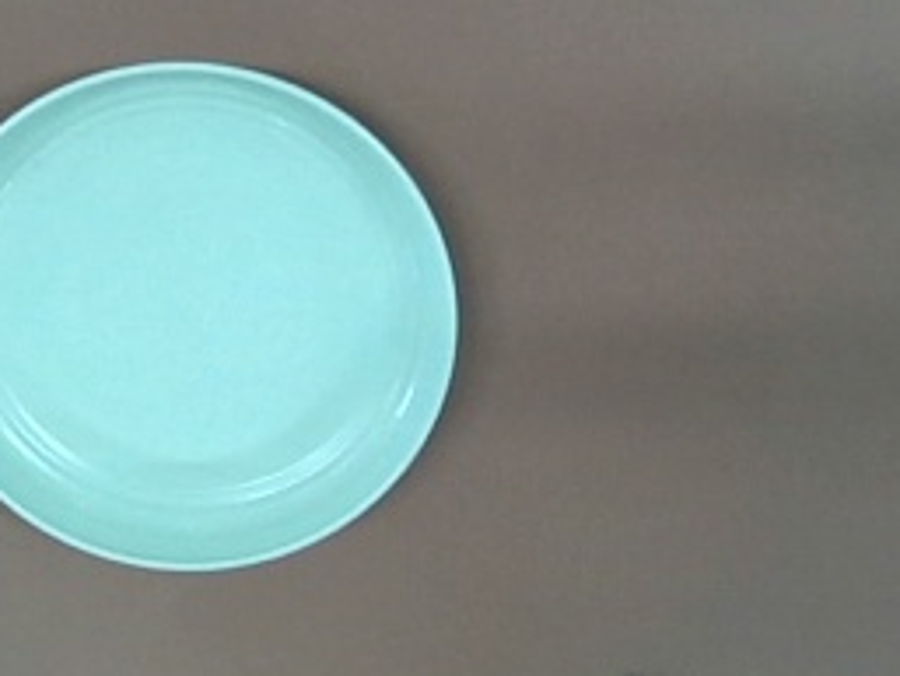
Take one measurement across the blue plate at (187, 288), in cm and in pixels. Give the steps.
True size ≈ 19.5 cm
Edges: (185, 64), (185, 569)
Size in the image = 569 - 64 = 505 px
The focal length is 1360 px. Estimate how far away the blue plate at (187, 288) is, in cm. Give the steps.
Distance = focal length · true size / size in the image = 1360 · 19.5 / 505 = 52.5 cm
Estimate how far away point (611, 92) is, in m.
0.50
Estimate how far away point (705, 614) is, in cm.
55.7
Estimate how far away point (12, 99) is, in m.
0.49
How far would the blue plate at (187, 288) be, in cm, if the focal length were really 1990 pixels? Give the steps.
Distance = focal length · true size / size in the image = 1990 · 19.5 / 505 = 76.8 cm
